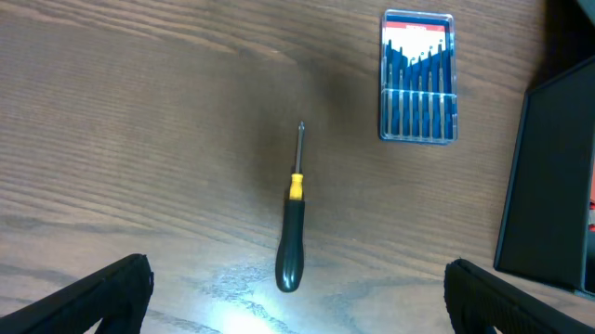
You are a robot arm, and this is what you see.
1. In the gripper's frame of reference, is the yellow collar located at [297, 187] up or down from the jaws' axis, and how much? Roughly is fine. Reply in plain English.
It's 6 cm down.
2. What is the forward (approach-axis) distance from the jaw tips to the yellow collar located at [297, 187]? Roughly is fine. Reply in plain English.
About 16 cm.
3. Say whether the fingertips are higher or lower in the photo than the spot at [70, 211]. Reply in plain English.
The fingertips are lower in the photo.
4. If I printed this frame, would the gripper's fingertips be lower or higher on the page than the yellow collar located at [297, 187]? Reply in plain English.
In the frame, the gripper's fingertips appear lower than the yellow collar located at [297, 187].
